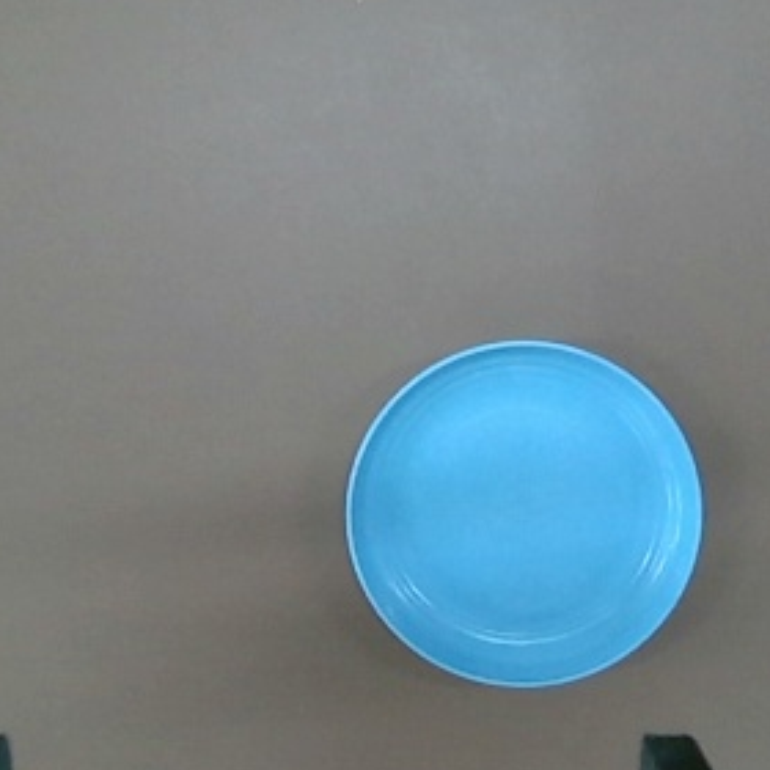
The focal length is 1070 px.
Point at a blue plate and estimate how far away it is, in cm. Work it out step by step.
Pixel: (526, 510)
Opposite edges: (401, 390), (648, 637)
Apparent span = √((648 - 401)² + (637 - 390)²) = 349 px
Physical span ≈ 19.7 cm
Distance from the camera = focal length × physical span / apparent span = 1070 × 19.7 / 349 = 60.4 cm
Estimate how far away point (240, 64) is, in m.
0.599
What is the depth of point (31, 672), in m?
0.639
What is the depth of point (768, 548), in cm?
61.4
